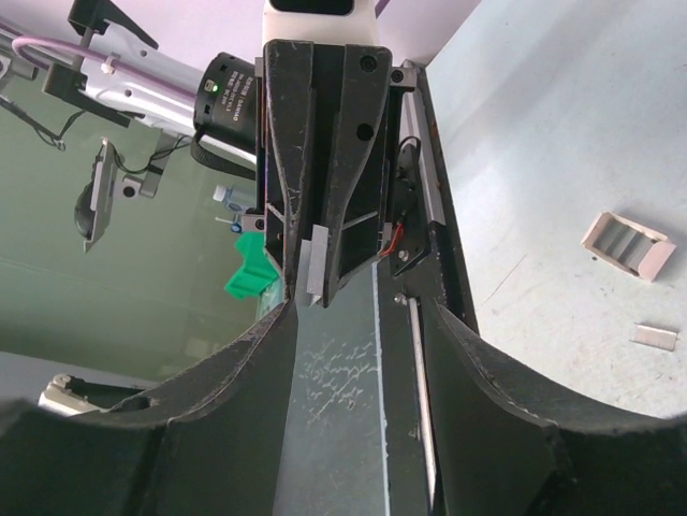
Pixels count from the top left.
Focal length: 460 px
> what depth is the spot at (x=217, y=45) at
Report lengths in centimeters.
76.6 centimeters.
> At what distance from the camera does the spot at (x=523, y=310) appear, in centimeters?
40.0 centimeters.
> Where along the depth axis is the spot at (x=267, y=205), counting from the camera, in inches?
9.1 inches.
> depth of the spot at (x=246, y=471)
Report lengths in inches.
3.3 inches.
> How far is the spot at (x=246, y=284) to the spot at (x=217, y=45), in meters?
0.482 meters.
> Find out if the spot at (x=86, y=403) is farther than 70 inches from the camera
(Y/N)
N.
